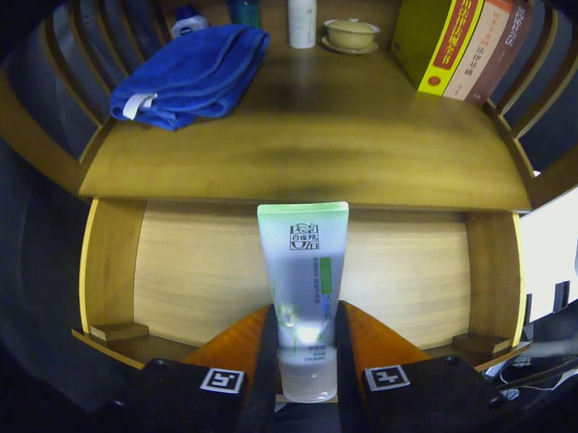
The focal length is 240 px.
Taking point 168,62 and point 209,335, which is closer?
point 168,62

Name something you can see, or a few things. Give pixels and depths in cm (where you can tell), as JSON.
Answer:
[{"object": "wooden countertop", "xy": [307, 151], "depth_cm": 21.7}, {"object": "teal cup", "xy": [243, 2]}, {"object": "white pump bottle", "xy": [302, 10]}, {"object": "lidded yellow bowl", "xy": [351, 34], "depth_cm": 24.3}, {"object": "small white-capped bottle", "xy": [188, 21]}, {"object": "folded blue towel", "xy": [192, 76], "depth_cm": 19.8}]

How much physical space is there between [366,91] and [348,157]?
0.413 ft

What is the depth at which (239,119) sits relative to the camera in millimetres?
240

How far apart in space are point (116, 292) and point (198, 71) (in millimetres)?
327

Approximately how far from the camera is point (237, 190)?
0.21 m

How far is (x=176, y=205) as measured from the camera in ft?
1.06

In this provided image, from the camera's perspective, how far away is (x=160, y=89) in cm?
20.4

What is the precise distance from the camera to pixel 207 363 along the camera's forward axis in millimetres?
77

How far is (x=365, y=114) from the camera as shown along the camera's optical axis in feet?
0.77

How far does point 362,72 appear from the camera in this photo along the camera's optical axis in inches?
10.66

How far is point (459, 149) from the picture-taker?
0.694 ft

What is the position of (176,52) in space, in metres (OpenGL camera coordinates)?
(-0.140, 0.220, -0.200)

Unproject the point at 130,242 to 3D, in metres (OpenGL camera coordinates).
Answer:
(-0.229, -0.044, -0.298)

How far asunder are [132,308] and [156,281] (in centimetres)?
7.0

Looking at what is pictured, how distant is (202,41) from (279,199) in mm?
235

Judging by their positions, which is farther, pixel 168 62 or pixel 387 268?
pixel 387 268

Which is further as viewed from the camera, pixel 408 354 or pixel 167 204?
pixel 167 204
